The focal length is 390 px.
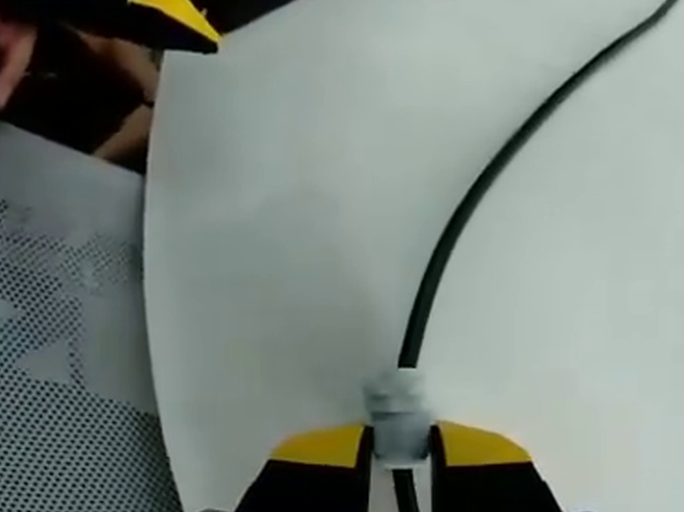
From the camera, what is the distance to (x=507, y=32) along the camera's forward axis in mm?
186

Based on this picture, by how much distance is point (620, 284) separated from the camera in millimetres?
117

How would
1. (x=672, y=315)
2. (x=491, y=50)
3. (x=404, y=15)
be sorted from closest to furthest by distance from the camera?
(x=672, y=315), (x=491, y=50), (x=404, y=15)

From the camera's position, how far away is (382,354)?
0.140m

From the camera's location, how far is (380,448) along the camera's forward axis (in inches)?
4.29

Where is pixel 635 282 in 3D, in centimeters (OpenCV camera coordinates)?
(10.8, 1.1, 11.5)

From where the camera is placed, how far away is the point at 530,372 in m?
0.118

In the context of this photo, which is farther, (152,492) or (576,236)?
(152,492)

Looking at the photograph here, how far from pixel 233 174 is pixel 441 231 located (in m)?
0.120

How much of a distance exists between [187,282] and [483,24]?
0.224 metres

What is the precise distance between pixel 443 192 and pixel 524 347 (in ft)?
0.236

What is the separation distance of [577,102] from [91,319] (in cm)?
28.1

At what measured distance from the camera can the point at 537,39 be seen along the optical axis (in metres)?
0.177

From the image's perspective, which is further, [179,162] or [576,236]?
[179,162]

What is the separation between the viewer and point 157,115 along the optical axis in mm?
271

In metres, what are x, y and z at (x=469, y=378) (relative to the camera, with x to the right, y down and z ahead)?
(0.043, 0.043, 0.125)

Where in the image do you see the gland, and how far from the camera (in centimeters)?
(399,407), 11.3 centimeters

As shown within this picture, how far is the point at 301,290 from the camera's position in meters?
0.162
